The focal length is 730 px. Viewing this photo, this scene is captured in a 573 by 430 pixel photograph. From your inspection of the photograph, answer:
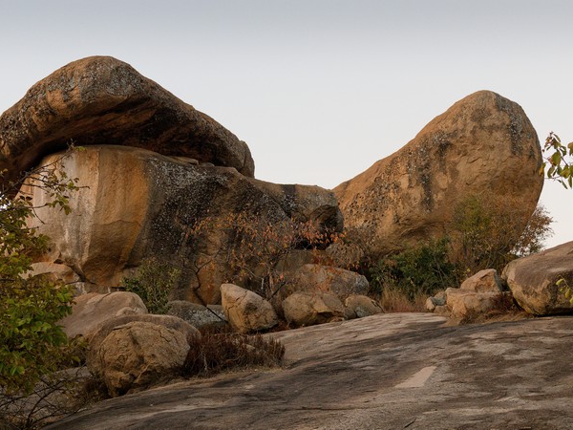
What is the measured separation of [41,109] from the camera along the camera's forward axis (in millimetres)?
17005

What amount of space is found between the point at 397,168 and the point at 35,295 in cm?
1774

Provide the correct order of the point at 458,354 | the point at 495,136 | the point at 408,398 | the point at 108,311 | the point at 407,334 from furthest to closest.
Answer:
the point at 495,136
the point at 108,311
the point at 407,334
the point at 458,354
the point at 408,398

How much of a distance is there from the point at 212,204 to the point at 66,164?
148 inches

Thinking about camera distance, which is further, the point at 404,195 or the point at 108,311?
the point at 404,195

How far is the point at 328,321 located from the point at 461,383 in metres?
7.98

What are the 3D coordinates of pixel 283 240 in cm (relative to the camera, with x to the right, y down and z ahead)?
(-8, 64, 1868)

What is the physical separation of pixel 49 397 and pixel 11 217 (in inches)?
101

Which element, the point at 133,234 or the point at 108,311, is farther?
the point at 133,234

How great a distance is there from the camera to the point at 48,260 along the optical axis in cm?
1853

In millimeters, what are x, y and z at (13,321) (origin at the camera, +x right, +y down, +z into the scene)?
(-2327, 909, 6334)

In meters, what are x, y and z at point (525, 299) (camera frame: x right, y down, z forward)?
(3.35, 1.18, 10.16)

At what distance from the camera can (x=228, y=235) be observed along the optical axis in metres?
19.0

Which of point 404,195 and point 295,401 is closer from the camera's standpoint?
point 295,401

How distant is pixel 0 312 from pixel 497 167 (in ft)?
59.0

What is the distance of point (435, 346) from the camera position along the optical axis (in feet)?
29.5

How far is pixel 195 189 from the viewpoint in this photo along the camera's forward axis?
18.6 m

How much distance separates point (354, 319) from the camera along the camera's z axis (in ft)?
44.4

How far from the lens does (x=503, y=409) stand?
18.5ft

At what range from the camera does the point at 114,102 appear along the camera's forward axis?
16703 mm

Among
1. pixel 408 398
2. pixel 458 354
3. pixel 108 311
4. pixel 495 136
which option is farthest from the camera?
pixel 495 136

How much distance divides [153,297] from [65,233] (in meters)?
3.04

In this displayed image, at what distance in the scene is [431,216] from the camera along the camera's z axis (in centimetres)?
2249
